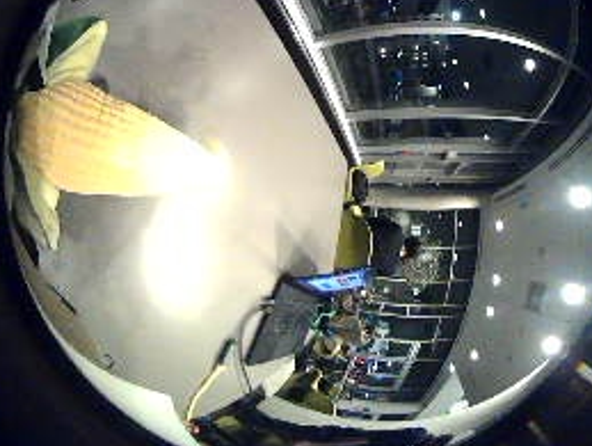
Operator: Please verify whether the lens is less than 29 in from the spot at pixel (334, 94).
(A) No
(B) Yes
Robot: (A) No
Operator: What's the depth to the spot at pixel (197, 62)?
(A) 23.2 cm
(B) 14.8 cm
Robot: (B) 14.8 cm
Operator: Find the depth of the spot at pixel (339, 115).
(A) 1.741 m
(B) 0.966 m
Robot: (A) 1.741 m
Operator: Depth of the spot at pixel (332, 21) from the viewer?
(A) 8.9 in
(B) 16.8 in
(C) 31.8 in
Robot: (C) 31.8 in
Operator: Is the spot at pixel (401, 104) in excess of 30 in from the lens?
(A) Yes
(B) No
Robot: (A) Yes
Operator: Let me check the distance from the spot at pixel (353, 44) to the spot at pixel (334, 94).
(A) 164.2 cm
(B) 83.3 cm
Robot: (B) 83.3 cm
